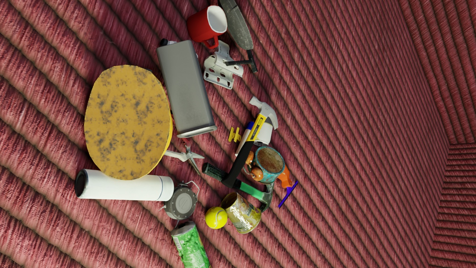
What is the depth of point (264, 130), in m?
1.17
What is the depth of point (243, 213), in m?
1.02
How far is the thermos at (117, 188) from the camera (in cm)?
83.0
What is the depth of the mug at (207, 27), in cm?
103.6
